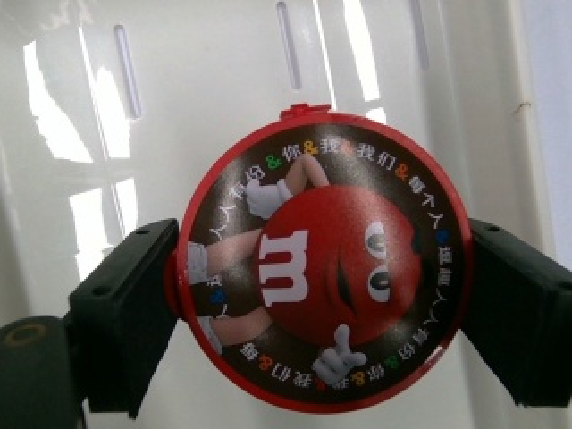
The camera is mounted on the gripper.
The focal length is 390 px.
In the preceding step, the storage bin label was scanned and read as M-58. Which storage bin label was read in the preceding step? M-58
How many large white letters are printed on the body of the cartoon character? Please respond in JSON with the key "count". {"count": 1}
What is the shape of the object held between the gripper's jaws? The object held between the jaws is round.
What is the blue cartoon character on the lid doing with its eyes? The character is red; its eyes are partly closed.
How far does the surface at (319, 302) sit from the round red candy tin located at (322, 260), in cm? 0.9cm.
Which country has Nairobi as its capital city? Nairobi is the capital city of Kenya.
